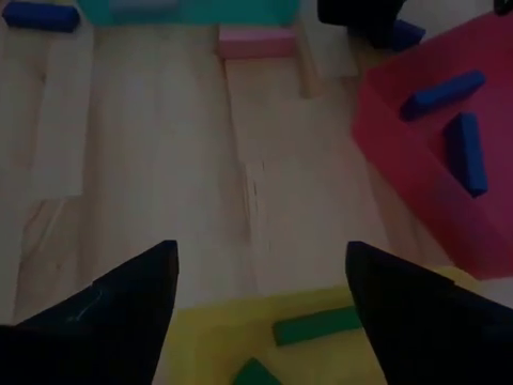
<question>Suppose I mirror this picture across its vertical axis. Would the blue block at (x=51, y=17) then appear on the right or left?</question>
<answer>Right.</answer>
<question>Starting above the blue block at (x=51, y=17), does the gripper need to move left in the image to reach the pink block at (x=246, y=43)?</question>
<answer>No.</answer>
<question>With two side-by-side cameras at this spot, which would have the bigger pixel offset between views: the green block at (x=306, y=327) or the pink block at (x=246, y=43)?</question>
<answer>The green block.</answer>
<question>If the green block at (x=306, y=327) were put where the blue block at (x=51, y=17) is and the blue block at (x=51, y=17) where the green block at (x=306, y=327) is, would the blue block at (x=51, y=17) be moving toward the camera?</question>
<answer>Yes.</answer>
